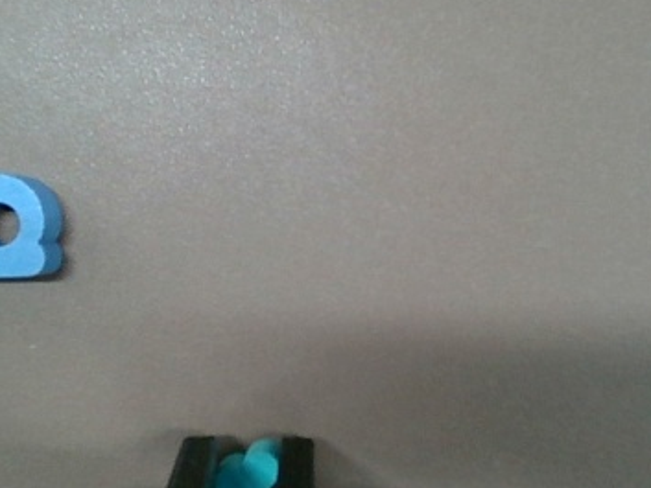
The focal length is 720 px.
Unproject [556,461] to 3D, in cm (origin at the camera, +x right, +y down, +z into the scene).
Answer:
(5.0, 4.7, 15.7)

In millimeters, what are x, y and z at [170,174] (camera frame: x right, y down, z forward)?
(-35, -16, 162)

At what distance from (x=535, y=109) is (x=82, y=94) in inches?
4.03

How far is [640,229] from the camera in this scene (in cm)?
15.5

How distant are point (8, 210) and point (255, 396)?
0.236 ft

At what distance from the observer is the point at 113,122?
162mm

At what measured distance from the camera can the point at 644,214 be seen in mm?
154

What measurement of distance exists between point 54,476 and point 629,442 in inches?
5.11

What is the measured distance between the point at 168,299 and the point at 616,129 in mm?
105

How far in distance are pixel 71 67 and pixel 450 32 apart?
0.286 ft

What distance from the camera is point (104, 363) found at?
6.47 inches

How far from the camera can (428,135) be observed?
15.7 centimetres

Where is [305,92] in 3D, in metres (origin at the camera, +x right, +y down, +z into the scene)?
(-0.005, -0.034, 0.159)

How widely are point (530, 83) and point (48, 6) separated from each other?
11.1cm

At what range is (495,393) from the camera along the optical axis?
0.518 feet

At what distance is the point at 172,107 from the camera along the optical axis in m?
0.161

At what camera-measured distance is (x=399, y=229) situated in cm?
15.8

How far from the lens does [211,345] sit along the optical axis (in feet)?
0.533
